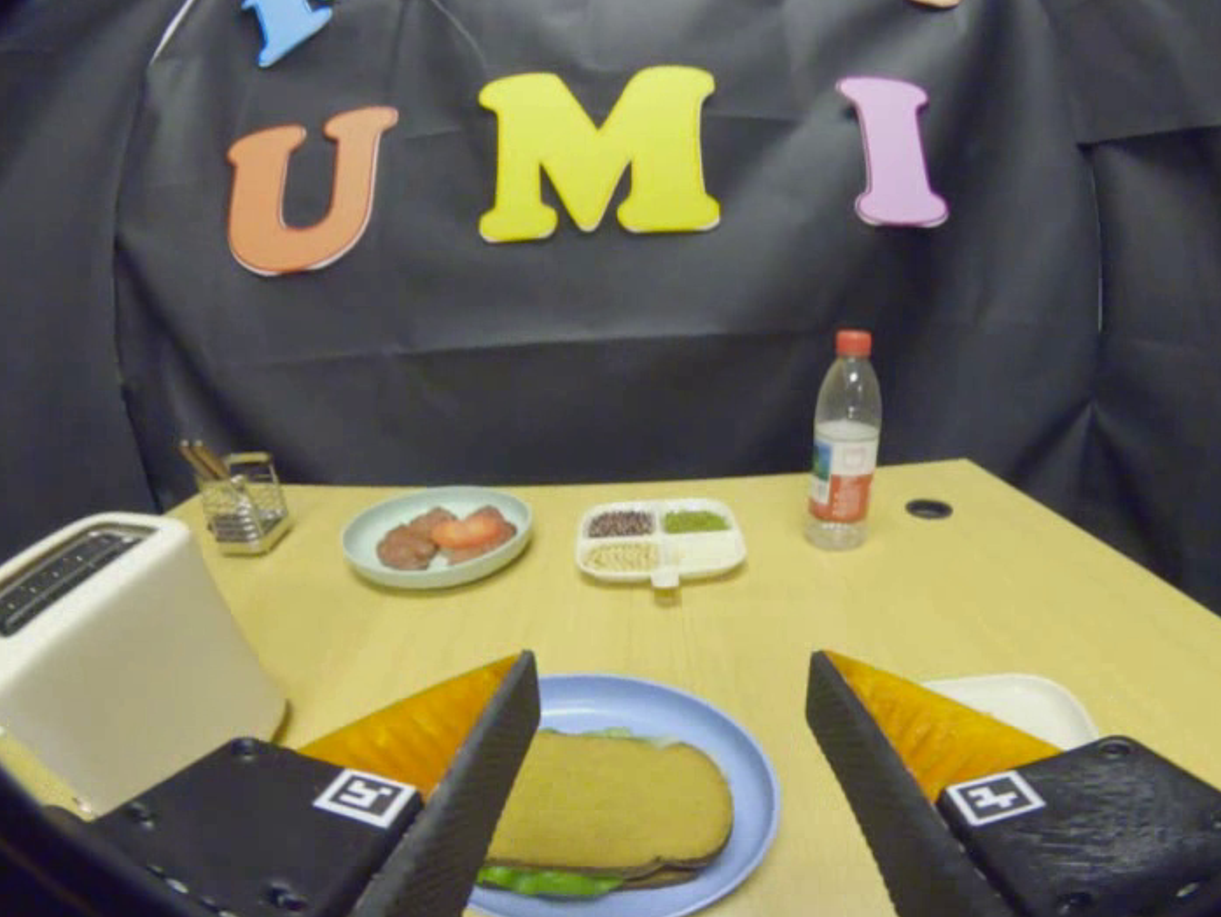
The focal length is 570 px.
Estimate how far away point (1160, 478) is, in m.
0.693
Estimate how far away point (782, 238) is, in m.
0.785
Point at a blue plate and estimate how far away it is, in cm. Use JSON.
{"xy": [588, 704], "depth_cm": 29.5}
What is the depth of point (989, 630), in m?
0.371
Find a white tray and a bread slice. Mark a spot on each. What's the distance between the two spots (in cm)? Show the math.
White tray: at (683, 555), depth ≈ 49.8 cm
Bread slice: at (620, 826), depth ≈ 14.9 cm
Offset across the image ≈ 3.1 cm
Depth offset = 49.8 - 14.9 = 34.9 cm
Total distance = √(offset across the image² + depth offset²) = √(3.1² + 34.9²) = 35.0 cm
